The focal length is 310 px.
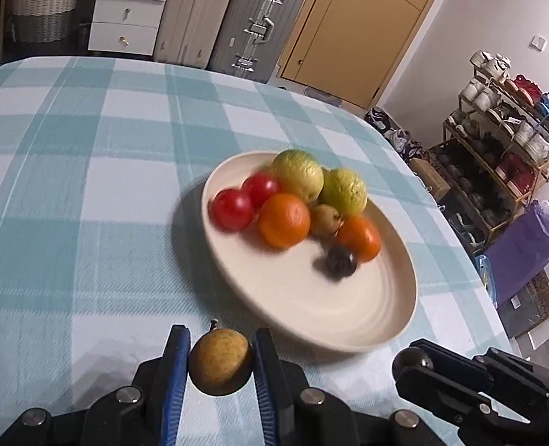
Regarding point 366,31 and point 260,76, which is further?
point 366,31

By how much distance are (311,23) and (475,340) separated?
7.208ft

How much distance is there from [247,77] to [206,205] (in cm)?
157.1

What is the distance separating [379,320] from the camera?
23.5 cm

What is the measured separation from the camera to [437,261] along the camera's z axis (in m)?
0.359

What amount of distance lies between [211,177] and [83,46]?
162.1cm

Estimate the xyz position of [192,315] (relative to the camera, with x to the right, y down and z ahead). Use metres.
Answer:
(-0.049, 0.056, 0.179)

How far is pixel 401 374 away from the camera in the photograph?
5.46 inches

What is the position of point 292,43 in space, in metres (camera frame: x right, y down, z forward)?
(0.172, -1.275, 1.973)

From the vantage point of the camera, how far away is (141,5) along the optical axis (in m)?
1.141

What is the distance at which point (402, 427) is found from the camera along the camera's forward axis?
0.064m

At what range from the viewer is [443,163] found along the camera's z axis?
1.647 metres

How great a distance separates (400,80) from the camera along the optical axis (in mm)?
2303

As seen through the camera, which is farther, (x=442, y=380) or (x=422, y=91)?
(x=422, y=91)

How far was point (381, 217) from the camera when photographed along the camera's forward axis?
308 millimetres

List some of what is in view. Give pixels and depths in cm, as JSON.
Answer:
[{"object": "blue-and-white checked tablecloth", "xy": [25, 220], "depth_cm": 16.6}, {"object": "cream plate", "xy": [362, 322], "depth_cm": 23.0}, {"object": "small round brown fruit", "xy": [221, 363], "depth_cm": 10.1}]

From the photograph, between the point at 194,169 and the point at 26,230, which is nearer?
the point at 26,230

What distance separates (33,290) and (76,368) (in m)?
0.055
